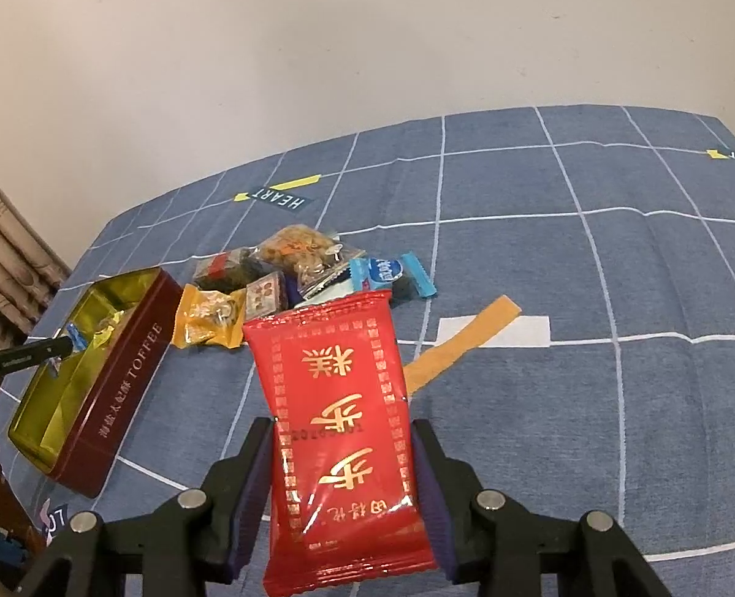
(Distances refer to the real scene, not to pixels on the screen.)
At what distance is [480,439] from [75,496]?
0.35 m

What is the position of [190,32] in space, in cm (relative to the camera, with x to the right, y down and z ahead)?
(-24.6, -39.9, 40.7)

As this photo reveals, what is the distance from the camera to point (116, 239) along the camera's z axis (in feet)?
2.06

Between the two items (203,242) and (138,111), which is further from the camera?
(138,111)

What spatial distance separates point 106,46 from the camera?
41.3 cm

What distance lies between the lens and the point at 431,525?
0.08m

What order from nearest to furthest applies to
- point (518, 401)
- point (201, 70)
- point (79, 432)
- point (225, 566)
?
point (225, 566) → point (518, 401) → point (79, 432) → point (201, 70)

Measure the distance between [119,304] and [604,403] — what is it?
51.5 cm

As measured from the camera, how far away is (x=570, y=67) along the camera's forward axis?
359 mm

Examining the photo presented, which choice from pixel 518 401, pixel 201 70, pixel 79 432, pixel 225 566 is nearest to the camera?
pixel 225 566

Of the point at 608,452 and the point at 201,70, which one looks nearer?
the point at 608,452

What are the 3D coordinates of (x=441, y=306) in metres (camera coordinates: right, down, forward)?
(0.050, 0.005, 0.254)

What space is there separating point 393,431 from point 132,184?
0.81 metres

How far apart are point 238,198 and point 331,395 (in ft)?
1.49

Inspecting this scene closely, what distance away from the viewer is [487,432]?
0.18 metres

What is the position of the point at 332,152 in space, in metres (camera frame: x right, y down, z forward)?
(-0.046, -0.203, 0.493)

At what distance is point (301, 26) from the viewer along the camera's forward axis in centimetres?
39.7

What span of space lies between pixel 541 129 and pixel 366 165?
21.5 cm

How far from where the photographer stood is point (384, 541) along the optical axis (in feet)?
0.31

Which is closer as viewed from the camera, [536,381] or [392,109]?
[536,381]

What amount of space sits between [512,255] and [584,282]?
0.06 m

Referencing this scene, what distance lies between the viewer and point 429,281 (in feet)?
0.86

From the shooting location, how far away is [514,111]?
420mm
